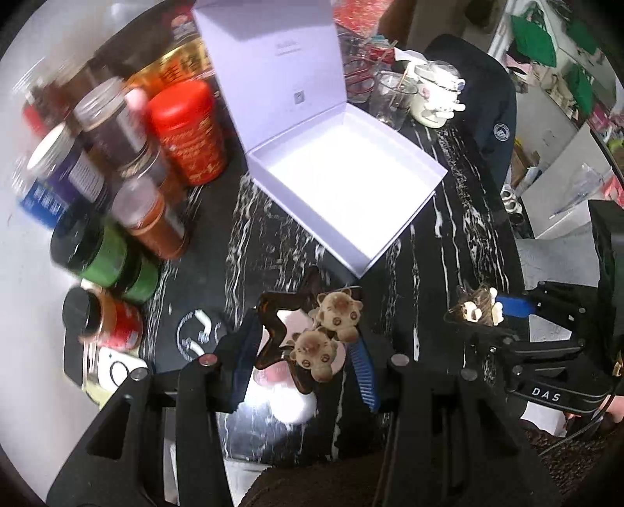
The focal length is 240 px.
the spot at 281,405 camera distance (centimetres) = 21.2
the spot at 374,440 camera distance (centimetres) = 22.2
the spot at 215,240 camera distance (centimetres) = 32.7
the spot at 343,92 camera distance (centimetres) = 36.4
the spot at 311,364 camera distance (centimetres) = 8.9
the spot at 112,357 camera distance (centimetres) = 22.6
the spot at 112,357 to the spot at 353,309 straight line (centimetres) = 33.6
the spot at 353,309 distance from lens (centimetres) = 9.8
